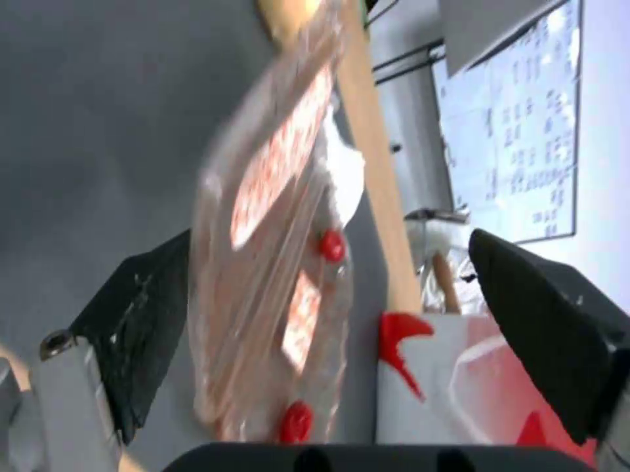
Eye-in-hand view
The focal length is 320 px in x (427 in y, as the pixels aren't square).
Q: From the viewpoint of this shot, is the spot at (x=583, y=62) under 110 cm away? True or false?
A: false
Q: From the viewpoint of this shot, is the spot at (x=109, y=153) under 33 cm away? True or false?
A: true
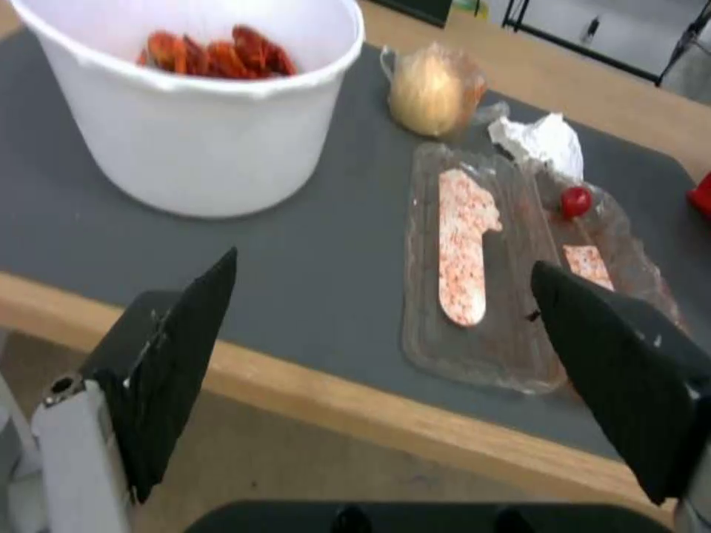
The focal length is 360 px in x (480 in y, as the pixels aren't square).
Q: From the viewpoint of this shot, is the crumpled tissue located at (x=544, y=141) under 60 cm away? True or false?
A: true
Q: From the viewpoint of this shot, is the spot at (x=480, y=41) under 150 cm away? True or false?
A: true
